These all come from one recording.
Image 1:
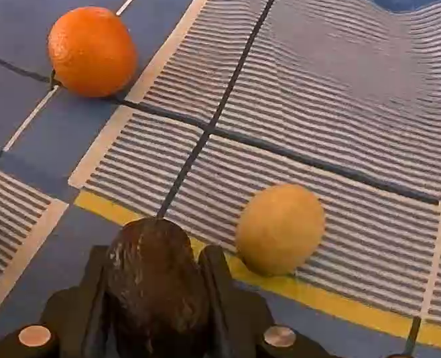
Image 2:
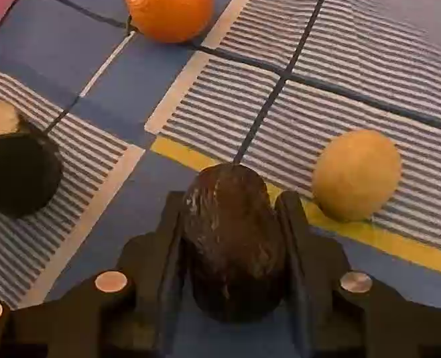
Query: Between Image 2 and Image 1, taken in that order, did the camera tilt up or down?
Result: up
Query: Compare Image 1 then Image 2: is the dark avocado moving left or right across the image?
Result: right
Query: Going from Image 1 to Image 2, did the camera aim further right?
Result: no
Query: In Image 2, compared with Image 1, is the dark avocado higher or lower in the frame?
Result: higher
